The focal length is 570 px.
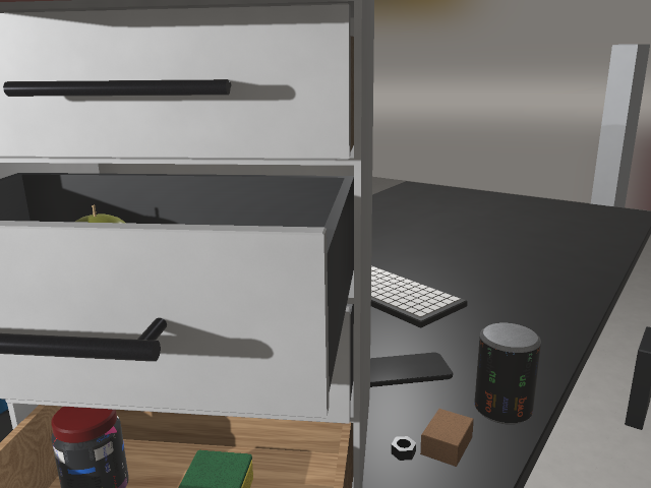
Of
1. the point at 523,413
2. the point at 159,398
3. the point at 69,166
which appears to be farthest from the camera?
the point at 523,413

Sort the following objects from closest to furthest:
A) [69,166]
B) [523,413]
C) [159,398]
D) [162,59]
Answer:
[159,398], [162,59], [69,166], [523,413]

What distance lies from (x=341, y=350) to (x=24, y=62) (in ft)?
1.14

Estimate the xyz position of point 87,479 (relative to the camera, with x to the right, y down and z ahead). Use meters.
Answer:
(-0.238, 0.236, 0.575)

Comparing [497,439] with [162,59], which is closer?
[162,59]

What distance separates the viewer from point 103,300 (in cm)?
32.6

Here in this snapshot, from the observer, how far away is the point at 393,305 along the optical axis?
1036mm

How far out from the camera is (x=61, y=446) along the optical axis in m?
0.57

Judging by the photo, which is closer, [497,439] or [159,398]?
[159,398]

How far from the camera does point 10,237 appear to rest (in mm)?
320

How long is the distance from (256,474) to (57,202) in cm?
35.8

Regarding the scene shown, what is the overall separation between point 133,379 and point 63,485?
0.33m

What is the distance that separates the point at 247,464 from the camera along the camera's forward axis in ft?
1.99

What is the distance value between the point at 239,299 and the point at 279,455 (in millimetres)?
412

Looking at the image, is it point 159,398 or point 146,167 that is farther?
point 146,167

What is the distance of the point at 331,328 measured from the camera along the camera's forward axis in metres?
0.36

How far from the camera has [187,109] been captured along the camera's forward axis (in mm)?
451

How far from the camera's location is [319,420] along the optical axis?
1.734 feet

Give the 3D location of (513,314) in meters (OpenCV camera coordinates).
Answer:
(0.336, 0.127, 1.029)

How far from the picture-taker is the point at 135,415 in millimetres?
685

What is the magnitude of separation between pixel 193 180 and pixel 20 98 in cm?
15.7

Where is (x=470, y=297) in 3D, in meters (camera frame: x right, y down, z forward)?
(0.278, 0.103, 1.103)

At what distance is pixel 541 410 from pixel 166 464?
0.48 m
